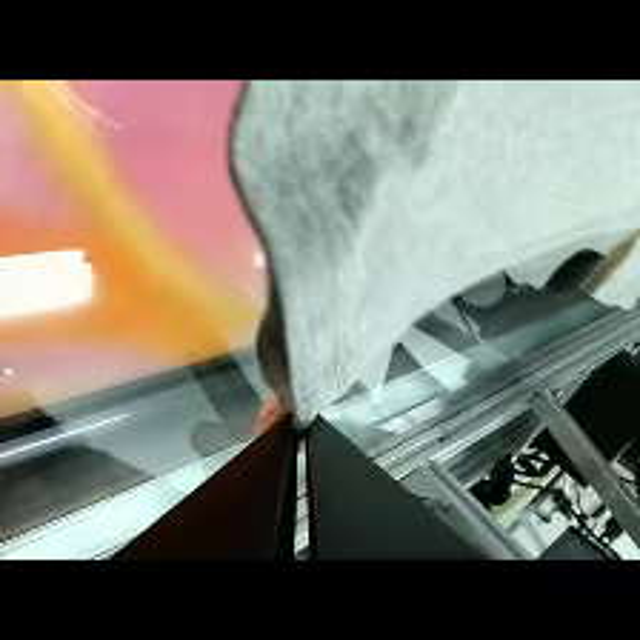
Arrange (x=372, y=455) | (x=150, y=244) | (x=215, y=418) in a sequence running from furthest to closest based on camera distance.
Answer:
(x=372, y=455) → (x=215, y=418) → (x=150, y=244)

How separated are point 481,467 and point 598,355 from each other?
0.509ft

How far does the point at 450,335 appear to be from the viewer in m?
0.379

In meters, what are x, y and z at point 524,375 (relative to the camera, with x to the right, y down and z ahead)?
(0.184, 0.036, 0.558)

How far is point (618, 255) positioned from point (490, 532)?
0.207 meters

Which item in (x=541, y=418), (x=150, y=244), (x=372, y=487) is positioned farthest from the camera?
(x=541, y=418)

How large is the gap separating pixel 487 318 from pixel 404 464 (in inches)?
4.24

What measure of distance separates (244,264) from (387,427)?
0.734ft

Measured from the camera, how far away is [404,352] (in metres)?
0.348

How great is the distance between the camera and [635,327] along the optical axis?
2.362 ft

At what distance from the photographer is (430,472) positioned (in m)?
0.449

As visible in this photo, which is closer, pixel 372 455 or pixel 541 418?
pixel 372 455

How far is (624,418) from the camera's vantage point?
67.5cm

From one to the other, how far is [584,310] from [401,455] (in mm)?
220

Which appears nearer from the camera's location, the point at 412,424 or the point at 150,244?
the point at 150,244

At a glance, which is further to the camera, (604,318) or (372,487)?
(604,318)

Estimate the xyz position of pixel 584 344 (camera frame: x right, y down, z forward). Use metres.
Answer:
(0.263, 0.012, 0.632)

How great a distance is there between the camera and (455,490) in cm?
43.9

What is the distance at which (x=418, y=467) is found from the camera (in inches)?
17.63

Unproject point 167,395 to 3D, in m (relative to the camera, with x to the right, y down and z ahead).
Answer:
(-0.043, 0.021, 0.223)

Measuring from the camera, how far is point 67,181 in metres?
0.145

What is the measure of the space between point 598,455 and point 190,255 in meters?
0.465

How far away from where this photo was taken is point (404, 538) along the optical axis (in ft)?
0.340
